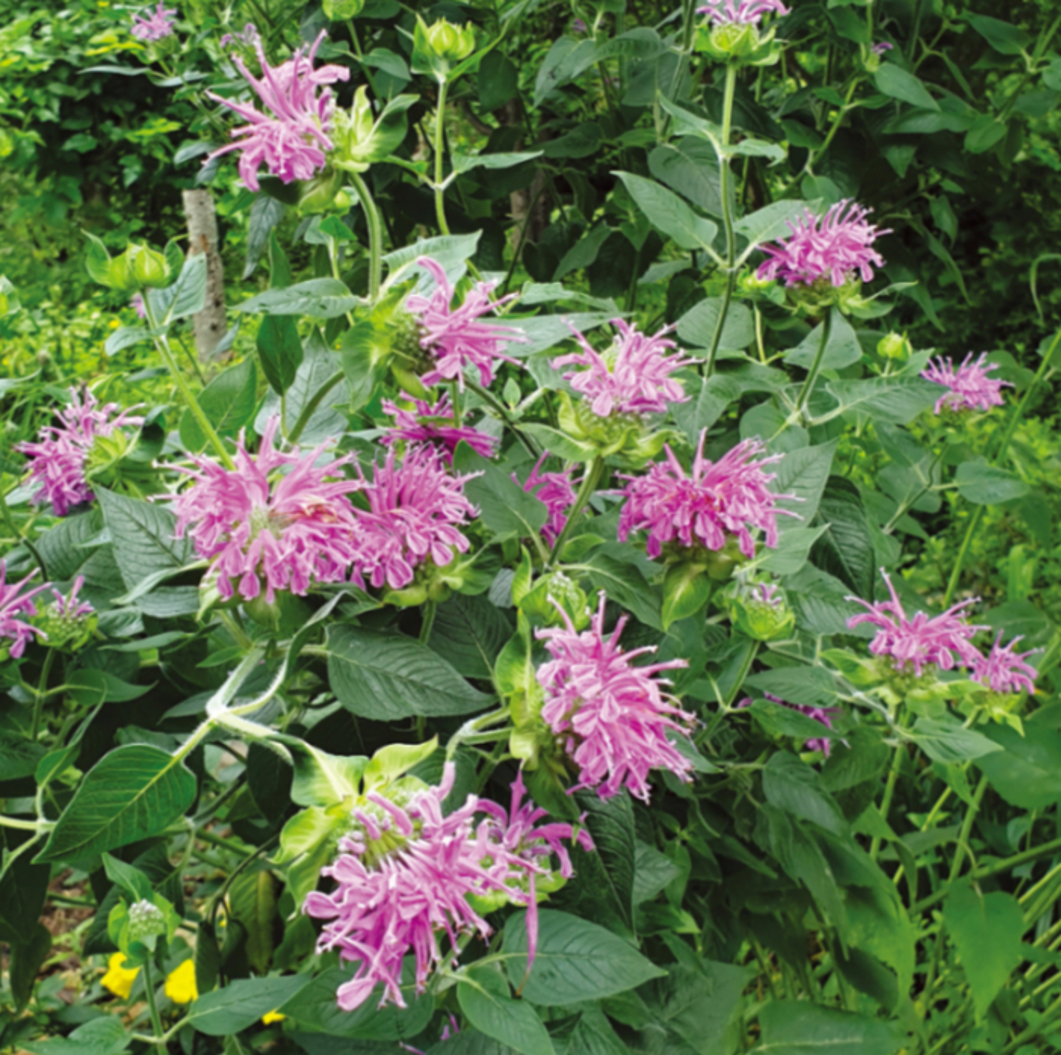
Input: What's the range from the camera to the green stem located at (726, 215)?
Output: Approximately 644 mm
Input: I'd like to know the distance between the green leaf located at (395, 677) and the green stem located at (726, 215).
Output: Approximately 264 mm
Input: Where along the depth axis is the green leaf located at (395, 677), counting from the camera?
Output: Approximately 500 mm
